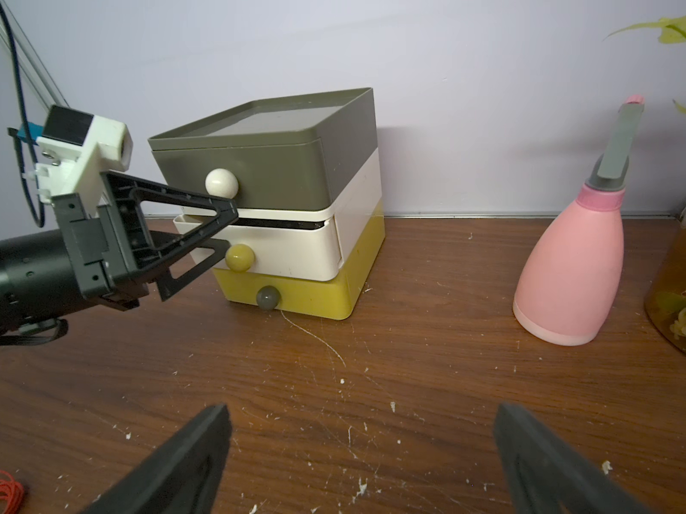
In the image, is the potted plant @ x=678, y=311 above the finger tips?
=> yes
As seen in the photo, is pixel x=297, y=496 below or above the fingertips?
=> below
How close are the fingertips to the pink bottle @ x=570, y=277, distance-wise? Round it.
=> about 0.27 m
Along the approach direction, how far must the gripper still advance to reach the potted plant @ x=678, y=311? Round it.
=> about 0.17 m
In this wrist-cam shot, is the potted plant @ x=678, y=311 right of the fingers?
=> yes
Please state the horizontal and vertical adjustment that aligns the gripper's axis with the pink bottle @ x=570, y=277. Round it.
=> right 0.20 m / down 0.04 m
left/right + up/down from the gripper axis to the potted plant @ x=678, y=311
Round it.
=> right 0.32 m / down 0.08 m
